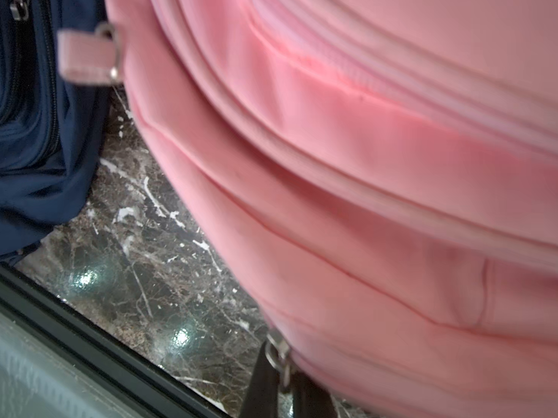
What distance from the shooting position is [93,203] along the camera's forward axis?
22.5 cm

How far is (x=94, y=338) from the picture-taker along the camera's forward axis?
0.260 meters

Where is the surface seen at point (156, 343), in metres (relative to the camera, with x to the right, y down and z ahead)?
(-0.111, 0.115, 0.236)

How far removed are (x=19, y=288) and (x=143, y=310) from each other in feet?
0.538

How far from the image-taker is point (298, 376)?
7.4 cm

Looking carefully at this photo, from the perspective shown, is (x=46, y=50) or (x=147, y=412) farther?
(x=147, y=412)

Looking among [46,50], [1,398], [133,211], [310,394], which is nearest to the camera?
[310,394]

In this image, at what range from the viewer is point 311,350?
0.084m

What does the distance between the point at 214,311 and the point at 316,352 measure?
0.474ft

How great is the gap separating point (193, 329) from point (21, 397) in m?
0.281

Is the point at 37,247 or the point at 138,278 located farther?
the point at 37,247

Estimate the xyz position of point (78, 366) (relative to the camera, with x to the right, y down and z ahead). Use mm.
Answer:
(-210, 154, 273)

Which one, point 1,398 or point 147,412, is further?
point 1,398

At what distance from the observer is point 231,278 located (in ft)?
0.647

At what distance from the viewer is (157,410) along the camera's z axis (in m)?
0.250

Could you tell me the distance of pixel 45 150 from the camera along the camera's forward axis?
0.615ft

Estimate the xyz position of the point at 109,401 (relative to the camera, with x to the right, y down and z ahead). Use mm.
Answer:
(-173, 184, 266)

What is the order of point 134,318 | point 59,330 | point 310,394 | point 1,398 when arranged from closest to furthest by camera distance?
point 310,394 < point 134,318 < point 59,330 < point 1,398

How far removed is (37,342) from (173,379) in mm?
175

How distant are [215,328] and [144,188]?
0.120 meters

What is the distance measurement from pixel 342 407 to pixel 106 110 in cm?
27.3

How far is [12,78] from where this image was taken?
0.165m

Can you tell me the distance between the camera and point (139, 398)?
0.255m
